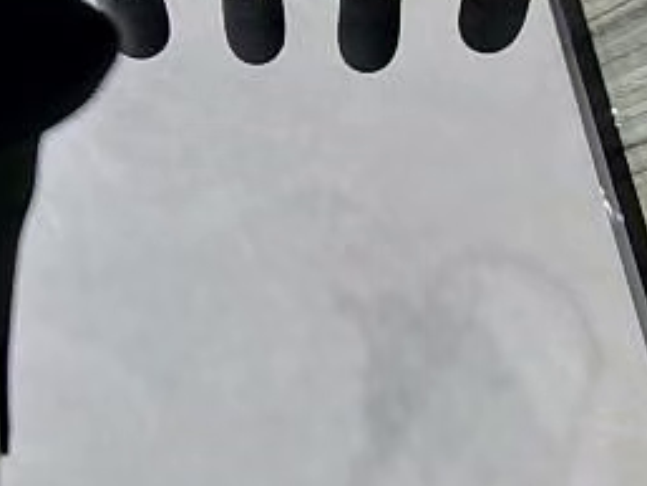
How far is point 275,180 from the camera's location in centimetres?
46.0

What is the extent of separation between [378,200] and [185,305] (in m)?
0.166

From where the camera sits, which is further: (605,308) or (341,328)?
(605,308)

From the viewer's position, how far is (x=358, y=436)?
45.6 cm

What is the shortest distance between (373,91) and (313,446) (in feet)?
0.784

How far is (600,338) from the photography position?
0.649 meters

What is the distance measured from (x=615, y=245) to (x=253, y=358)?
1.339ft

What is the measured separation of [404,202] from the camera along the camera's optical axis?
1.734 feet

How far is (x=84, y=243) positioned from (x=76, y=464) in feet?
0.331

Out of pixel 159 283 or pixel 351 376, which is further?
pixel 351 376

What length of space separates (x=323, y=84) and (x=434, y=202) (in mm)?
115

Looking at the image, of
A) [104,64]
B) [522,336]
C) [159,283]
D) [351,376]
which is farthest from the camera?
[522,336]

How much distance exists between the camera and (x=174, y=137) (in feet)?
1.375

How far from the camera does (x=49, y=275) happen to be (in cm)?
35.8

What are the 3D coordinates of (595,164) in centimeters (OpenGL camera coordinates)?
(23.9, 6.9, -70.7)

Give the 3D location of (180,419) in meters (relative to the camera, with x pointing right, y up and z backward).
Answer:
(-0.070, -0.086, -0.384)

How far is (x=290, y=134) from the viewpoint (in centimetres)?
47.6

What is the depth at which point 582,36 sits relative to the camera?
0.748m

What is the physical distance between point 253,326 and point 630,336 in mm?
395

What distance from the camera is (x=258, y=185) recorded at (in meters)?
0.450

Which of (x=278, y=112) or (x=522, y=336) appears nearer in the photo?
(x=278, y=112)

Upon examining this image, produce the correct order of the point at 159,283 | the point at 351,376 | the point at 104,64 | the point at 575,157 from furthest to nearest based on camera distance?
the point at 575,157 > the point at 351,376 > the point at 159,283 > the point at 104,64

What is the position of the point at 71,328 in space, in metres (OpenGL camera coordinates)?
(-0.115, -0.039, -0.360)
